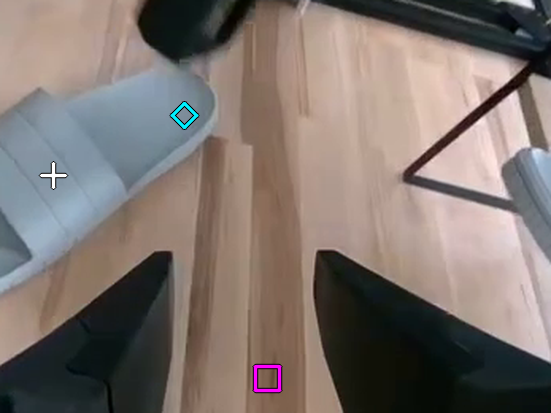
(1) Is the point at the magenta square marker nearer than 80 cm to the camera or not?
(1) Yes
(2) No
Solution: (1)
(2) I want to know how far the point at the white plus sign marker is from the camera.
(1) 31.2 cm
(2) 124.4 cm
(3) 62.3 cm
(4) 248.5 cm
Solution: (1)
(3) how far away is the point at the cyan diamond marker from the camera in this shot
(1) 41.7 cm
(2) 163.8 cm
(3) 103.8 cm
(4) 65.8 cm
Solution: (1)
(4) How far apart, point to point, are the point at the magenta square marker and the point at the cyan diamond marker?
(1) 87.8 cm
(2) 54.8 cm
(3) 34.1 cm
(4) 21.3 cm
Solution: (4)
